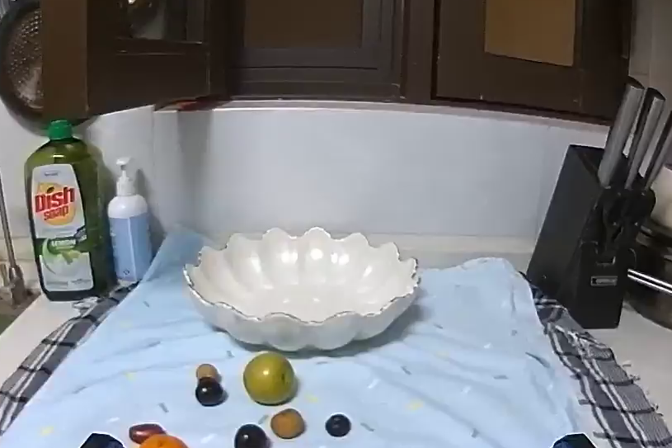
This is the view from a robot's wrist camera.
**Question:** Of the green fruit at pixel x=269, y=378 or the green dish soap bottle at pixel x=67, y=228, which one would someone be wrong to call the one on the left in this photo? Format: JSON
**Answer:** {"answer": "the green fruit"}

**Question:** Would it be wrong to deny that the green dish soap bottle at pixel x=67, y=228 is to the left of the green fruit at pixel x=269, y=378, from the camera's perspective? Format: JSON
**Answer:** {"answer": "yes"}

